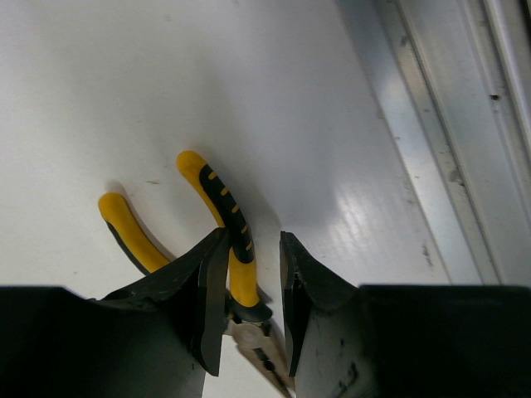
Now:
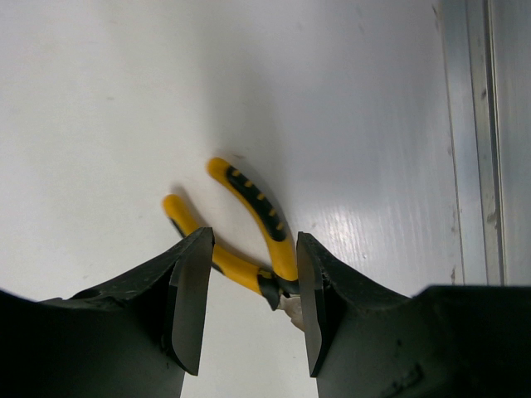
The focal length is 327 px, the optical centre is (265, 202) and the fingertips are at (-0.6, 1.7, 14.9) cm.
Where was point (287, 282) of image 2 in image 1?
[243, 307]
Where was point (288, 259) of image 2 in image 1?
[249, 283]
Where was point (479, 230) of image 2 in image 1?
[442, 192]
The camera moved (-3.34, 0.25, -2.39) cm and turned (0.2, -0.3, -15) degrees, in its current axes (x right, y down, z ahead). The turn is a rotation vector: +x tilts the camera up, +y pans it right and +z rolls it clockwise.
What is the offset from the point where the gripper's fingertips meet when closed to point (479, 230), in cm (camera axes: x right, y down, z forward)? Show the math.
Match in image 1: (442, 192)
Lens distortion: small
Without the rotation = (442, 192) rotated by (-0.2, 0.3, 15) degrees = (441, 240)
Shift in x = 441 - 479 = -38 px
Pixels from centre = 441 - 265 = 176 px
Depth = (focal length * move right - pixels from centre * move ahead) / shift = (327 * (-3.34) - 176 * (-2.39)) / (-38) = (-1092.18 - (-420.64)) / (-38) = -671.54 / (-38) = 17.7 cm
Right of the camera ≈ 11.8 cm
Down from the camera ≈ 1.5 cm
Offset = (right, down, depth) - fingertips = (11.8, 1.5, 17.7) - (-0.6, 1.7, 14.9) = (12.4, -0.2, 2.8) cm
Between the fingers? no
